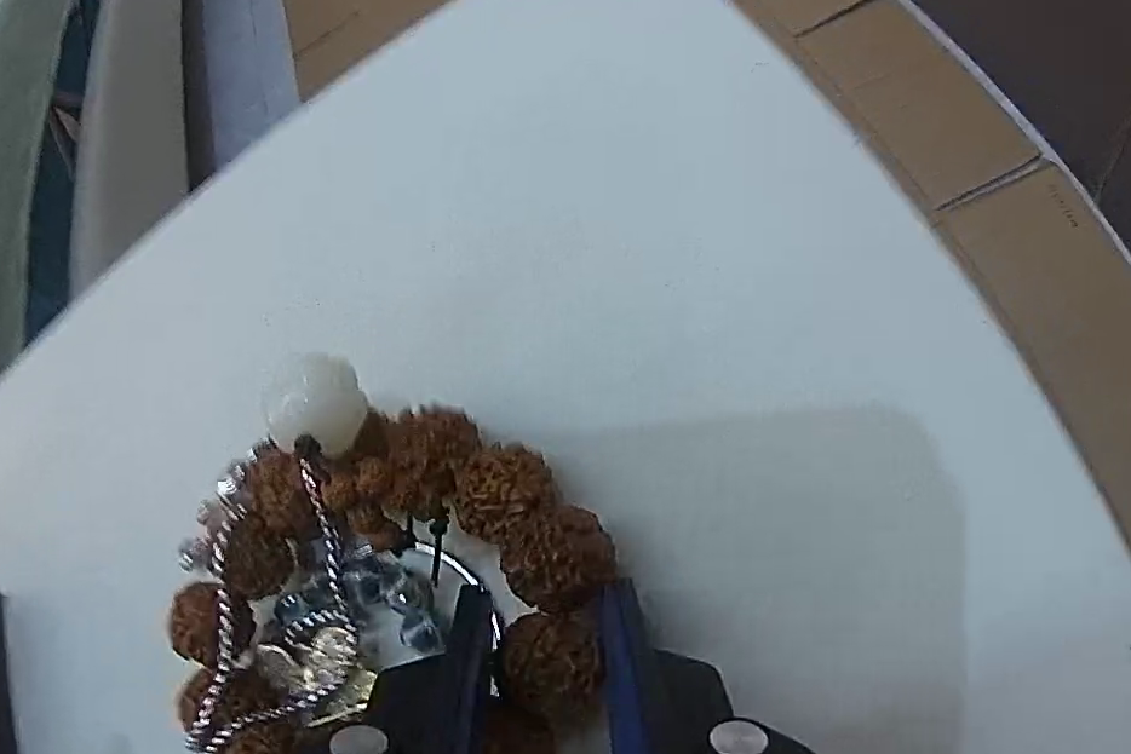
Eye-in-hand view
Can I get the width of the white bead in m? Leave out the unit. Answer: 0.018
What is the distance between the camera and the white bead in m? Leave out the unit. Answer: 0.120
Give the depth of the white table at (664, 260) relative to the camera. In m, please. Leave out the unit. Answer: 0.144
